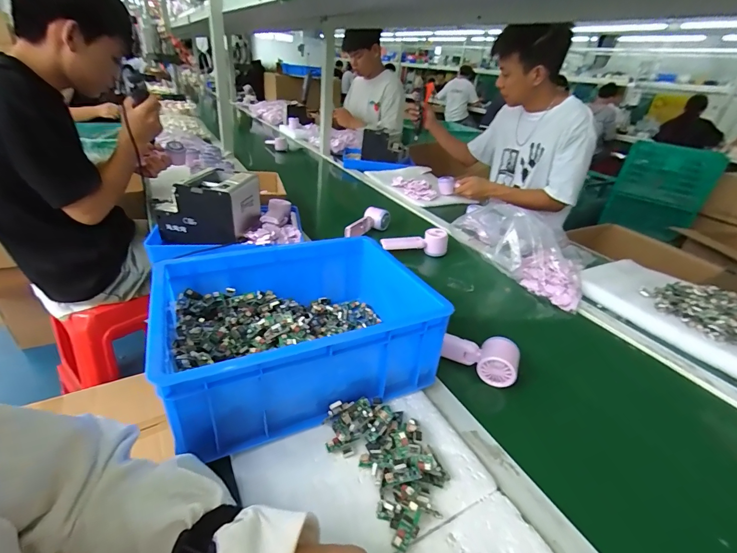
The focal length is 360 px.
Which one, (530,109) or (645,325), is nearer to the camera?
(645,325)

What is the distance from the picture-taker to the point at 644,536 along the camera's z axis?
2.024 ft

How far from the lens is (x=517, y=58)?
107.6 cm

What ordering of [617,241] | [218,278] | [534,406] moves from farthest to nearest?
[617,241], [534,406], [218,278]

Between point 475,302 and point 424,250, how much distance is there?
0.174 meters

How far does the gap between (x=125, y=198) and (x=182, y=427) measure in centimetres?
111.3

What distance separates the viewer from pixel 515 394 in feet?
2.629

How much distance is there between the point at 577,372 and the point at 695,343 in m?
0.199

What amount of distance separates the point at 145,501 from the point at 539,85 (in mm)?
1368

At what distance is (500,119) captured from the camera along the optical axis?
1.365 meters

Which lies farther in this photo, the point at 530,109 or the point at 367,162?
the point at 367,162

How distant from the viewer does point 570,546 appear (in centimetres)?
35.6

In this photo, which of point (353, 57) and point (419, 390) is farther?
point (353, 57)

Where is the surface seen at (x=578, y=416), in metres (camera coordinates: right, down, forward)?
(0.434, 0.290, 0.738)

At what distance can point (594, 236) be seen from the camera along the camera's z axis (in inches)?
56.80

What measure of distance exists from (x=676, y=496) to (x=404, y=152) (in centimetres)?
137.1

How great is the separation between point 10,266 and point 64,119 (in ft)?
2.086

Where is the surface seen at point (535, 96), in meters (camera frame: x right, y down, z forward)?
(0.550, -0.595, 1.180)

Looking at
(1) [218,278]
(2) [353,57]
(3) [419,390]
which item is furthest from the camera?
(2) [353,57]

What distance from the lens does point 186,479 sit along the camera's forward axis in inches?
11.83

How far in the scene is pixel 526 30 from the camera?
1053 millimetres

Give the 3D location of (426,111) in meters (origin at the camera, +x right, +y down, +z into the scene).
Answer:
(0.235, -0.667, 1.444)

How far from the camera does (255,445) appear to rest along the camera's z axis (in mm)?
396
